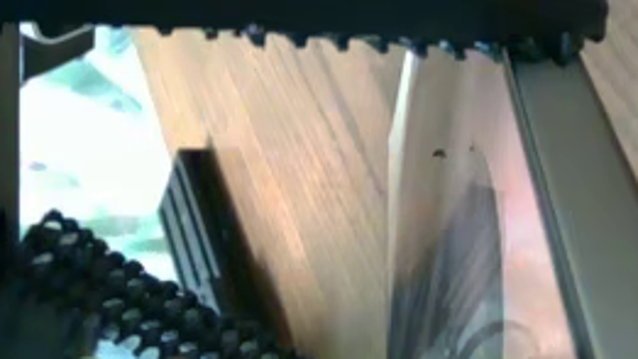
How far is the surface at 377,262 from me, looking through this camera? Use centimeters. Roughly is fine.
=> 35 centimetres
Hey, which is nearer the camera, the surface at 165,147 or the surface at 392,74?
=> the surface at 392,74
Nearer to camera: the surface at 191,106, or the surface at 50,150?
=> the surface at 191,106
In terms of distance to the camera, which is greater: the surface at 260,3 or the surface at 260,223?
=> the surface at 260,223
Please estimate how far the surface at 50,150 lies from the surface at 392,74. Use centimeters. Roughly is fine.
=> 77 centimetres
What is the true 3D distance from the surface at 260,223 to the surface at 377,262? Use centimeters. Roughly is fine.
=> 12 centimetres
